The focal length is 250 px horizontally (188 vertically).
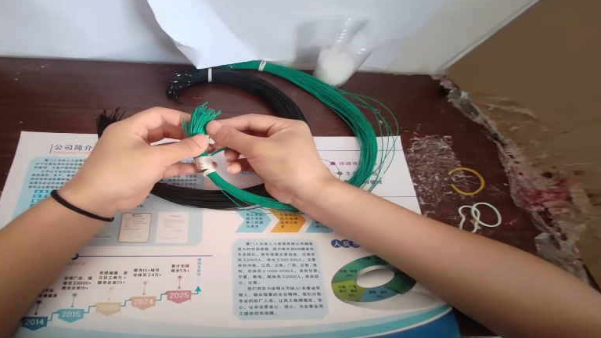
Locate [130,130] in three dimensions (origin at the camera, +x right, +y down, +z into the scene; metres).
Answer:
(-0.126, -0.041, 0.175)

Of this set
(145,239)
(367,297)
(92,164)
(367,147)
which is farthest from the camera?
(367,147)

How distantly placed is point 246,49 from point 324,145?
18.4 cm

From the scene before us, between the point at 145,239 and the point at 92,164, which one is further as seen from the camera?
the point at 145,239

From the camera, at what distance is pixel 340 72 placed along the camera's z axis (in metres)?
0.36

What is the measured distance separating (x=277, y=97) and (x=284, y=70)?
6.3 centimetres

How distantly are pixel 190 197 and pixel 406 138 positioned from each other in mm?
268

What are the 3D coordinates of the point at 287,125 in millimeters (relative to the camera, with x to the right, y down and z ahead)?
(-13, -47, 227)

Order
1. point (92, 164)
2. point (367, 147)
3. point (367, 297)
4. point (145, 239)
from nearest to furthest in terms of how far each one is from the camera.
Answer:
1. point (92, 164)
2. point (145, 239)
3. point (367, 297)
4. point (367, 147)

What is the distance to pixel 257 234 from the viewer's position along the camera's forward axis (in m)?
0.23

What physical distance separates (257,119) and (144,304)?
0.23 m

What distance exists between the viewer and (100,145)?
0.520 feet

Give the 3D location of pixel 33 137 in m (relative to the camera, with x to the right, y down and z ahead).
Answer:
(-0.281, -0.053, 0.218)

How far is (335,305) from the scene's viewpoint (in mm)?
209

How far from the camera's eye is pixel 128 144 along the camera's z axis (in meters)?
0.16

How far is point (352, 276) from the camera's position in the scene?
0.23 m

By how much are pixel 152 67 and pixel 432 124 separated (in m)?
0.36

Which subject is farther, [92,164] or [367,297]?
[367,297]

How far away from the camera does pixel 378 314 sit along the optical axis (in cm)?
21.7

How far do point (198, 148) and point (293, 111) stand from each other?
0.14 metres

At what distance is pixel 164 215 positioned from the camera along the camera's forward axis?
0.21 m

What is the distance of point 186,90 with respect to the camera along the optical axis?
1.033 ft
